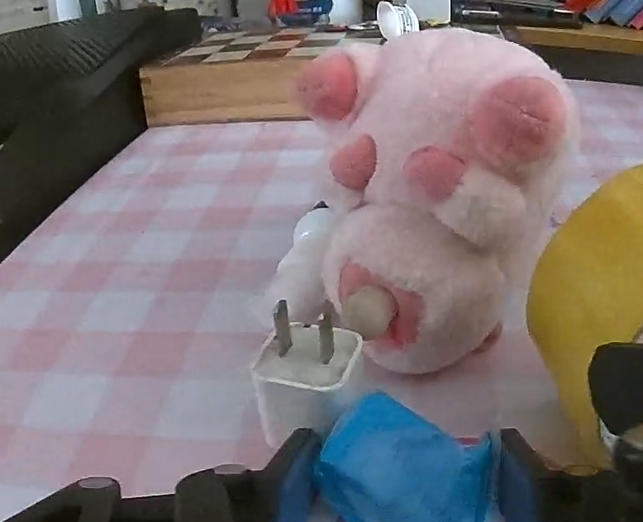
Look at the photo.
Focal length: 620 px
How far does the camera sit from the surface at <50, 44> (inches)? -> 21.1 inches
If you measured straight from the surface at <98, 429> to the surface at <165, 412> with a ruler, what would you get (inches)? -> 0.9 inches
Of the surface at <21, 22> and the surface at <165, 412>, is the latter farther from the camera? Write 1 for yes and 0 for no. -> 0
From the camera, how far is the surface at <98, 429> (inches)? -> 7.4 inches
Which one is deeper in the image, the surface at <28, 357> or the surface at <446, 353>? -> the surface at <28, 357>
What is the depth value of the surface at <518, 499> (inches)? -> 4.0 inches
